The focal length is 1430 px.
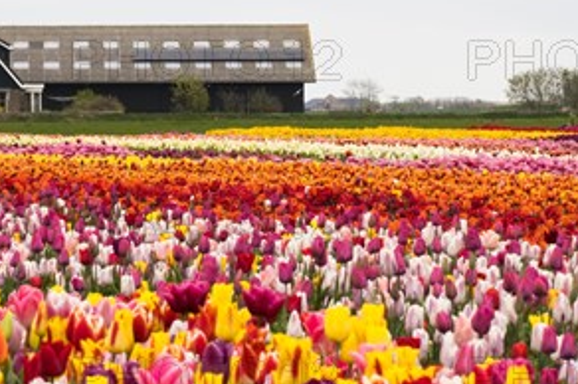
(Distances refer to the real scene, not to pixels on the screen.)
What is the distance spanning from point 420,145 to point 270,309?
25624mm

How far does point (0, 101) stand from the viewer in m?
77.6

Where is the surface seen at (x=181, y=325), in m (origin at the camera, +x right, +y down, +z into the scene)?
(-0.40, 0.49, 5.23)

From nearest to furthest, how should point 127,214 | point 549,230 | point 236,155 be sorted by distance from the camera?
point 549,230, point 127,214, point 236,155

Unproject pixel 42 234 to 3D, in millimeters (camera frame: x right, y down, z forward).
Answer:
(-1533, 264, 8858)

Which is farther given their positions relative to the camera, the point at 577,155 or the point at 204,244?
the point at 577,155

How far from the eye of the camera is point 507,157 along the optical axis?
23679 millimetres

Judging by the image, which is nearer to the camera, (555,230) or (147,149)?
(555,230)

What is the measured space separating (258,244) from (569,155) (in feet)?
61.8

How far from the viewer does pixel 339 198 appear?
1370 centimetres

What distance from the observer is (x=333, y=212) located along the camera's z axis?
12.2 meters

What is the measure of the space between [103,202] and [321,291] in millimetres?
4752

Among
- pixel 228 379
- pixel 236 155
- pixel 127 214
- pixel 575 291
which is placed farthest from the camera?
pixel 236 155

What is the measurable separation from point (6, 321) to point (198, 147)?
987 inches

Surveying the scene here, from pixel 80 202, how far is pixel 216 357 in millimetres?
8631

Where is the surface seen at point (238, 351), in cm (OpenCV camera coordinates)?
(-17, 53, 474)

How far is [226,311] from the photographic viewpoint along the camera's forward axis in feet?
15.6

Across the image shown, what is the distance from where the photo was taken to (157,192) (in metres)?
13.7

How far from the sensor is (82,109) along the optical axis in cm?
6717

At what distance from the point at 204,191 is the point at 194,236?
14.3 feet

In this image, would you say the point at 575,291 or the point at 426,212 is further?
the point at 426,212

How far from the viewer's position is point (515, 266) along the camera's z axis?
7965mm

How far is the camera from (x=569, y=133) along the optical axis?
40071 millimetres
